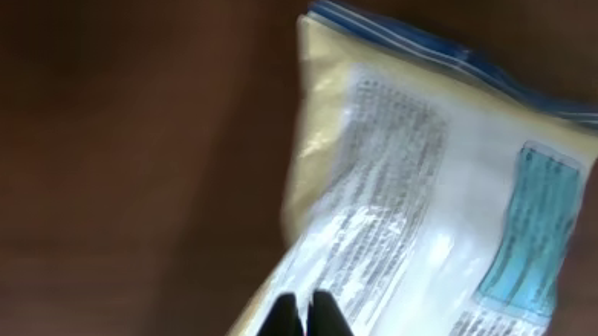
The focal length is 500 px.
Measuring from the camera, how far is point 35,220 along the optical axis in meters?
0.238

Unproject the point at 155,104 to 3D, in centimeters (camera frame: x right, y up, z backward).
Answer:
(-6.7, 3.0, -23.4)

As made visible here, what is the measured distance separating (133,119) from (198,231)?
0.200 feet

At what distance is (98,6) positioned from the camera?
0.239 metres

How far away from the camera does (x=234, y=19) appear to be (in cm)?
23.1

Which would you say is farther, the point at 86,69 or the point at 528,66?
the point at 86,69

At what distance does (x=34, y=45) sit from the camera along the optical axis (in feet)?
0.795

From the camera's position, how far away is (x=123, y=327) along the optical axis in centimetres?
23.1

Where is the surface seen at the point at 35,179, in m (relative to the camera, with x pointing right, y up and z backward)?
(-0.125, -0.005, -0.239)

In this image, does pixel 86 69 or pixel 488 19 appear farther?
pixel 86 69

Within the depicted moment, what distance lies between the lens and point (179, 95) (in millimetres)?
233

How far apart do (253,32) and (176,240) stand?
10.2 cm

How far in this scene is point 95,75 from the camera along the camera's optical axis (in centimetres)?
23.8

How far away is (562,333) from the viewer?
209 millimetres

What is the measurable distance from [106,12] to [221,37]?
5.9cm

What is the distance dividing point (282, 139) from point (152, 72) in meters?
0.070

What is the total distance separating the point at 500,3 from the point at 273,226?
143 mm

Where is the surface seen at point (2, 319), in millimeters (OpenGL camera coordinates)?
(-139, -71, -238)

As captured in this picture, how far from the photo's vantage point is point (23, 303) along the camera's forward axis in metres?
0.237

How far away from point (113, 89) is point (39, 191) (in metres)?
0.060
